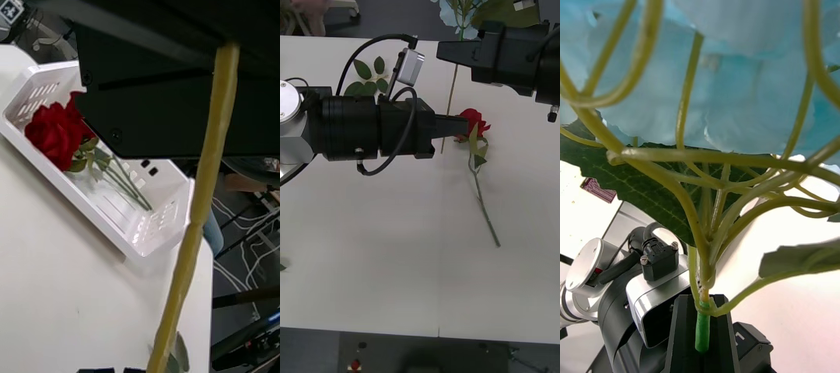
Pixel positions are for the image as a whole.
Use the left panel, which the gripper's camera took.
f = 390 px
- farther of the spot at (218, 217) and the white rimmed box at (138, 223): spot at (218, 217)
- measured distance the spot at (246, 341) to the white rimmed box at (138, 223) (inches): 25.8
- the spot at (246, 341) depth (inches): 46.4
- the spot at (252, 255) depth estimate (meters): 3.924
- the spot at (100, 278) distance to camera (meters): 0.577
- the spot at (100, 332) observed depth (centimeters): 50.3
